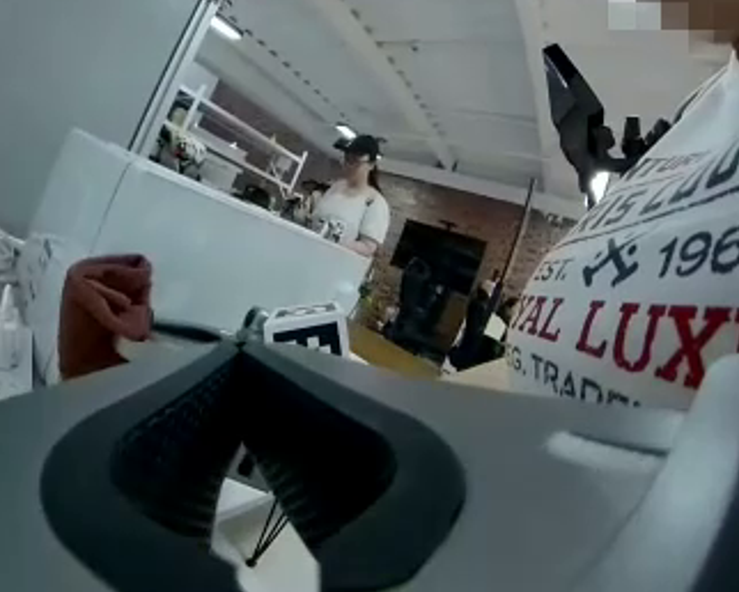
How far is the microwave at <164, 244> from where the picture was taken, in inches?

~10.8 inches

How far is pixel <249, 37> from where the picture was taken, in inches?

~125.8 inches

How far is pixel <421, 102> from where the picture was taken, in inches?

~153.1 inches

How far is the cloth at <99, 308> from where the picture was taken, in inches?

~7.7 inches

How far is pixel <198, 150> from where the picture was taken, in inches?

~77.3 inches

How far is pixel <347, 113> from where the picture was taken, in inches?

~177.1 inches

